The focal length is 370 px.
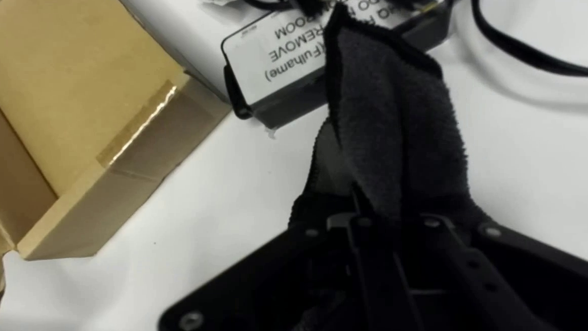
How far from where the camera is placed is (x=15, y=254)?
0.24m

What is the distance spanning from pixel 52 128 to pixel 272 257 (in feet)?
0.71

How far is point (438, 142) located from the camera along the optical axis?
0.14 metres

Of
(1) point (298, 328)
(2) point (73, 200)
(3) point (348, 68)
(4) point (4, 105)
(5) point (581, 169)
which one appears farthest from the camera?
(4) point (4, 105)

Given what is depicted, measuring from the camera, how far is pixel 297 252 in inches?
4.31

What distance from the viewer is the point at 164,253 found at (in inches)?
8.41

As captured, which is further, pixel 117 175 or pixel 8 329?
pixel 8 329

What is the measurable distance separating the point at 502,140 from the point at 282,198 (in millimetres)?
113

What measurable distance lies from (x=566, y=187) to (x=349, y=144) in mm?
108

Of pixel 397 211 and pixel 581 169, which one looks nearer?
pixel 397 211

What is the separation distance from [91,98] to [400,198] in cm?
21.3

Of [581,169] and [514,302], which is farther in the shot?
[581,169]

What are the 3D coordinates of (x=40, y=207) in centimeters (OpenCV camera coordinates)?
(-14.6, 2.4, 22.0)

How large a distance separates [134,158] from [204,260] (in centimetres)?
6.6

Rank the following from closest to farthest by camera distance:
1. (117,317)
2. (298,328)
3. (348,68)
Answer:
(298,328), (348,68), (117,317)

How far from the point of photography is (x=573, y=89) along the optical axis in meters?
0.17

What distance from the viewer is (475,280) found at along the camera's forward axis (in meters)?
0.09

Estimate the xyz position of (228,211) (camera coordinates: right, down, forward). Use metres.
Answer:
(-0.036, 0.026, 0.208)

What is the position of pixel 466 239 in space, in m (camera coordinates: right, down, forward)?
(0.057, 0.025, 0.121)

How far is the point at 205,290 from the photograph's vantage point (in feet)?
0.31

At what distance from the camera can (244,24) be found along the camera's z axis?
230 millimetres

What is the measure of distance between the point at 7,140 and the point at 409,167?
25.4cm

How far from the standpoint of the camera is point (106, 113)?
0.24 m
